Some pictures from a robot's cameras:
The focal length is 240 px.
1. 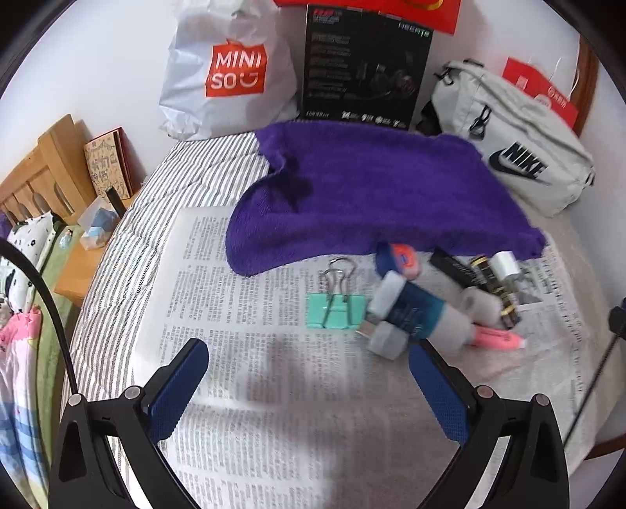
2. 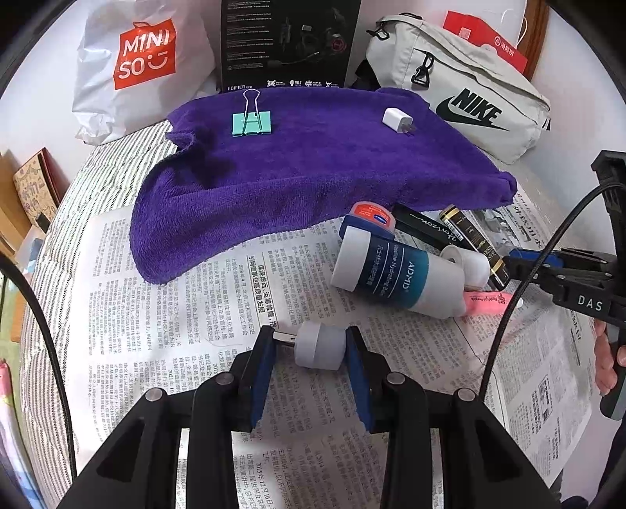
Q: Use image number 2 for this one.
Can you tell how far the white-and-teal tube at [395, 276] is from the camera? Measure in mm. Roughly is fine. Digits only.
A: 118
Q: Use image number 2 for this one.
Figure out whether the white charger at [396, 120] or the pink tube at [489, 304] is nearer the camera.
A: pink tube
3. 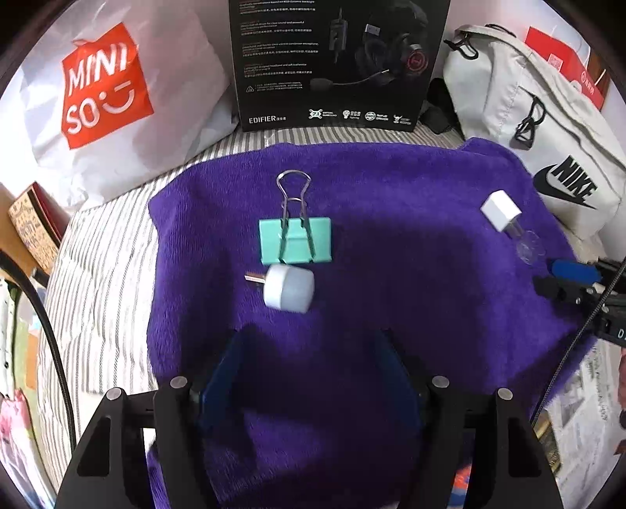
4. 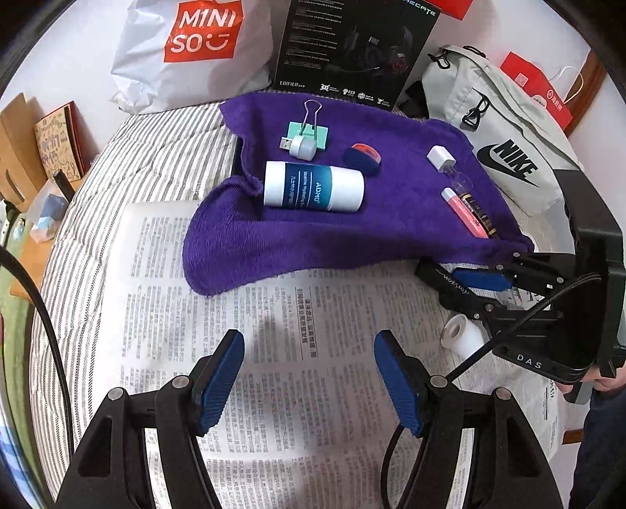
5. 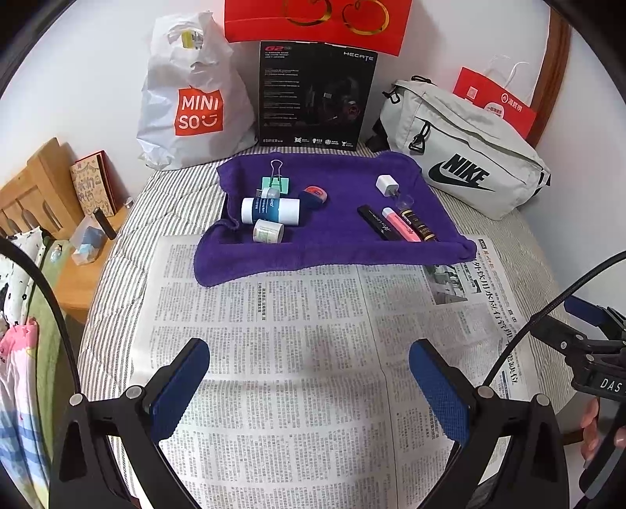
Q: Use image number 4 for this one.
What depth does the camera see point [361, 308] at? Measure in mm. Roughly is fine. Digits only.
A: 170
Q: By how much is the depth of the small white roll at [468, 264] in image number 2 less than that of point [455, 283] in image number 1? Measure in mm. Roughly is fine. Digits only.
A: 67
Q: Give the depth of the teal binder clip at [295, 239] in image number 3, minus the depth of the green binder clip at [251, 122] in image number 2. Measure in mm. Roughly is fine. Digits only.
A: -77
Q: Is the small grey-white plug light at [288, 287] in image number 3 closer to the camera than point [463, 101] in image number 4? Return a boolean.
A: true
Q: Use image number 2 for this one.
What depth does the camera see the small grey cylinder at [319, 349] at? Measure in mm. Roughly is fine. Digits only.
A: 105
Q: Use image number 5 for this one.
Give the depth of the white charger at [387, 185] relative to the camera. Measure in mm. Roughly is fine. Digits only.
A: 365
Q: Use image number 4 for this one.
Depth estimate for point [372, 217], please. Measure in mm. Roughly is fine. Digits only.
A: 204
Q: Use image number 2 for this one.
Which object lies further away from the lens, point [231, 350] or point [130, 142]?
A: point [130, 142]
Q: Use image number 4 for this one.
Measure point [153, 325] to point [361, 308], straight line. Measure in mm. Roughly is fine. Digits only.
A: 146
